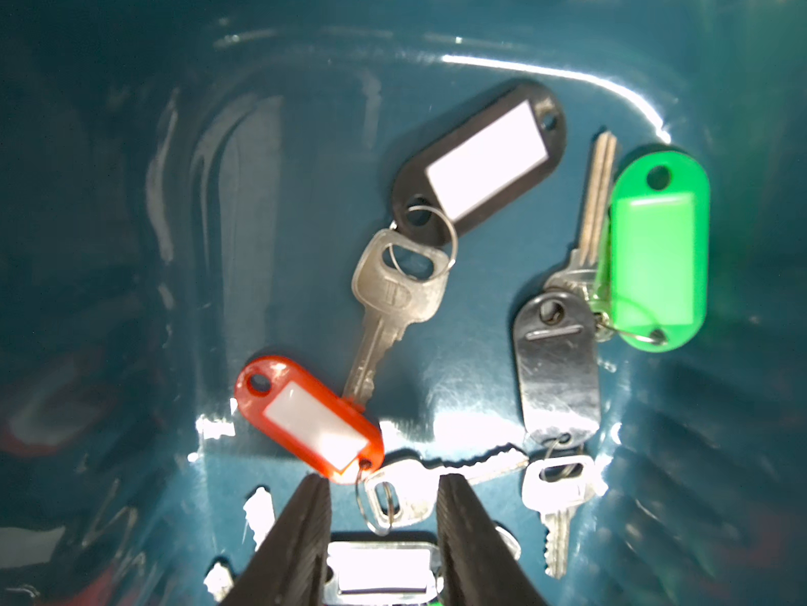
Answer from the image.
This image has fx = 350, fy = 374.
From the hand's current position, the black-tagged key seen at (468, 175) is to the right.
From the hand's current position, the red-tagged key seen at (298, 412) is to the left.
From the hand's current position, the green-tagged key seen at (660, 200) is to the right.
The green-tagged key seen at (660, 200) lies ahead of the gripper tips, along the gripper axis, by 0.027m.
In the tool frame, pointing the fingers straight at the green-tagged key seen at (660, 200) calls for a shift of 0.071m right and 0.069m up.
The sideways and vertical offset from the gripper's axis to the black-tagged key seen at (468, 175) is 0.021m right and 0.075m up.
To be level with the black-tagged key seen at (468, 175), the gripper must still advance 0.026m.
